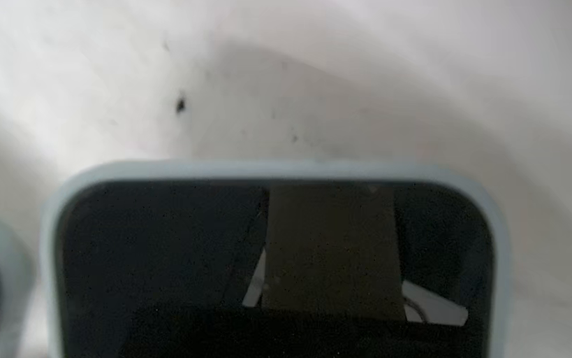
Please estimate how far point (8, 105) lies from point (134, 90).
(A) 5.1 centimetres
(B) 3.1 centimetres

B

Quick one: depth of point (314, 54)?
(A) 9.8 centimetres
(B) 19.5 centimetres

A

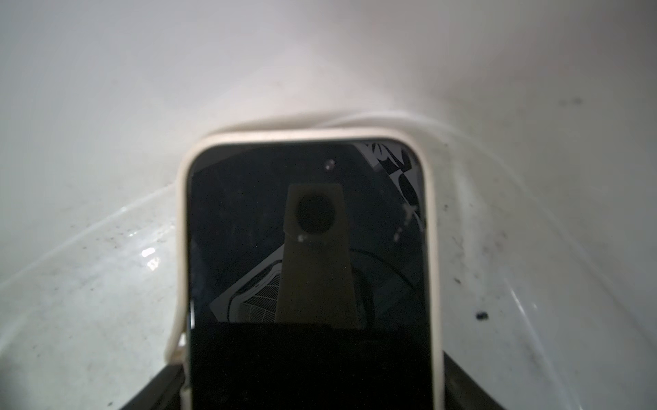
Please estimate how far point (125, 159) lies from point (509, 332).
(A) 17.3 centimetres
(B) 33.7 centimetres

A

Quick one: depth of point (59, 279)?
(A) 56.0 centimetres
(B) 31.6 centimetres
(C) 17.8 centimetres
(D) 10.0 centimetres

D

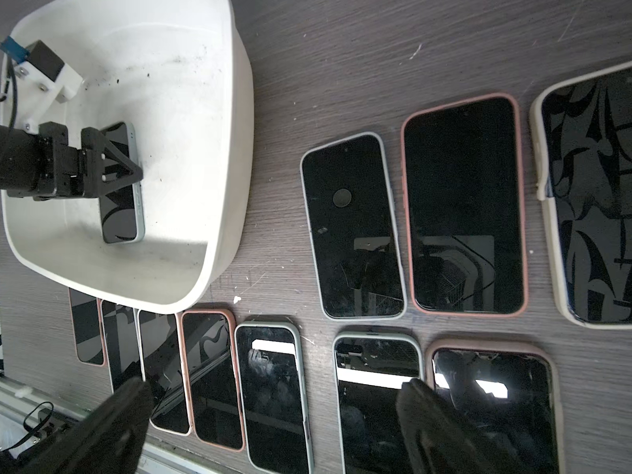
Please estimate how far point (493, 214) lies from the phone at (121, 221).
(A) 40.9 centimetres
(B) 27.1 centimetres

A

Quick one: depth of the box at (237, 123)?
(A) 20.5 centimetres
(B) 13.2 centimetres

A

